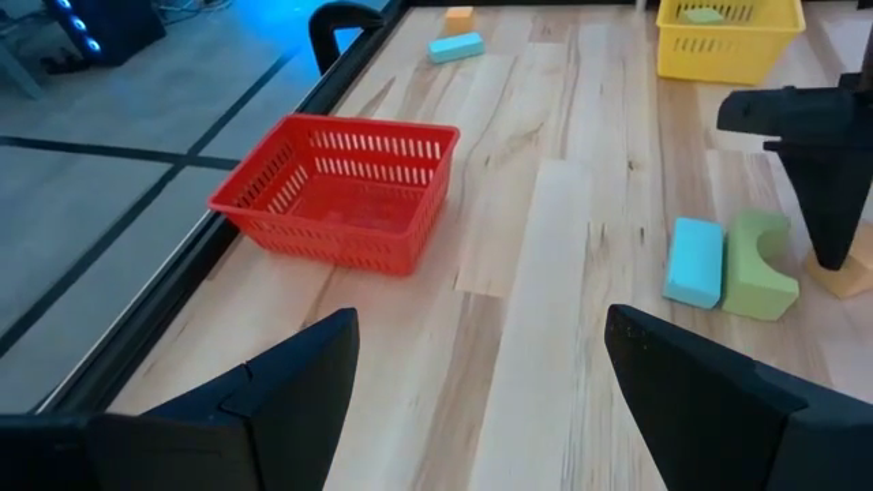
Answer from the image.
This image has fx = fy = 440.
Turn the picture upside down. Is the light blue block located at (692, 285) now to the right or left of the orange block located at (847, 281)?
right
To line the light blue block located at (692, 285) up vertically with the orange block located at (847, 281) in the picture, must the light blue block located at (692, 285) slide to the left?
no
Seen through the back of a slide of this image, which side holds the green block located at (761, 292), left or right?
left
